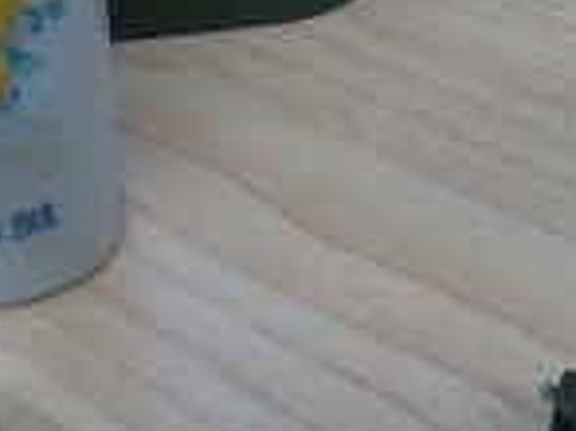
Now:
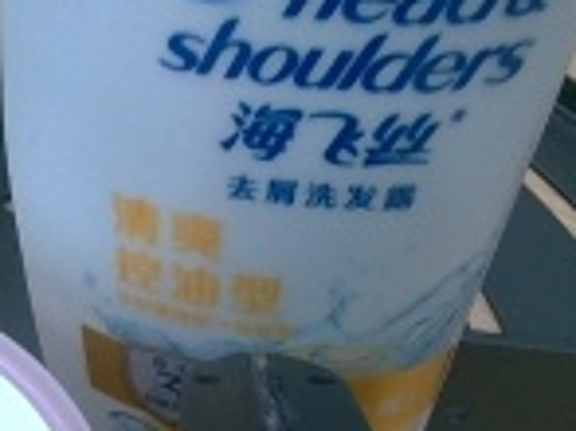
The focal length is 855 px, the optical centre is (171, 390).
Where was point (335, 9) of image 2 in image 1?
out of view
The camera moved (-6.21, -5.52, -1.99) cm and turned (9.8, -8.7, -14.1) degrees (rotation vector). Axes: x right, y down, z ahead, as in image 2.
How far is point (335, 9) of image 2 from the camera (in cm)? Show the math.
Same point in image 1: out of view, so can't triangulate
Depth ≈ 6.5 cm
